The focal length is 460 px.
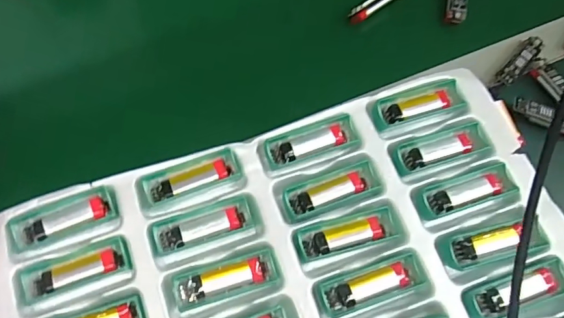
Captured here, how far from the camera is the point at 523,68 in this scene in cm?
45.1

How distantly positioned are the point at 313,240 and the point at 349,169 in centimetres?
7.0

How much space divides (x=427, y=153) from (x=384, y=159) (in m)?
0.04

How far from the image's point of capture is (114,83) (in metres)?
0.54

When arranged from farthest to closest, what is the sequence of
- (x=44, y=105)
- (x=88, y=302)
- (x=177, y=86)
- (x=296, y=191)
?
(x=177, y=86)
(x=44, y=105)
(x=296, y=191)
(x=88, y=302)

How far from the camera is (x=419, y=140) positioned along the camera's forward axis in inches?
16.45

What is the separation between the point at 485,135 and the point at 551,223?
0.09 m

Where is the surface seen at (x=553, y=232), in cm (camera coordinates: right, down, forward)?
(22.5, 6.1, 39.9)

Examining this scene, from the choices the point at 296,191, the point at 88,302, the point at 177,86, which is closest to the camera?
the point at 88,302

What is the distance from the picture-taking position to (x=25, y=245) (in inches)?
14.14

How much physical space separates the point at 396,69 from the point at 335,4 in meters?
0.10

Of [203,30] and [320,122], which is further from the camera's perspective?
[203,30]

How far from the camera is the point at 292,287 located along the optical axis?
1.188ft

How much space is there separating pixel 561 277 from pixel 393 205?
14.1 cm

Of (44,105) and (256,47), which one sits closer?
(44,105)

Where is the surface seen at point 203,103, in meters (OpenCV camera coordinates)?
(-0.098, -0.068, 0.567)

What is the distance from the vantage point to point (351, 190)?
39.7cm

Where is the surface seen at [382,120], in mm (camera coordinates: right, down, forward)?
(91, -34, 425)

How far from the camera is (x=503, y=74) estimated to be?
456mm

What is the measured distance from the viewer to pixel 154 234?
0.37m

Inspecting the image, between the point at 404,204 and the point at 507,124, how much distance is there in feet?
0.40

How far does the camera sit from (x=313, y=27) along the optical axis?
0.55 meters

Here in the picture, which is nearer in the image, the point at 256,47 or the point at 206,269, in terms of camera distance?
the point at 206,269
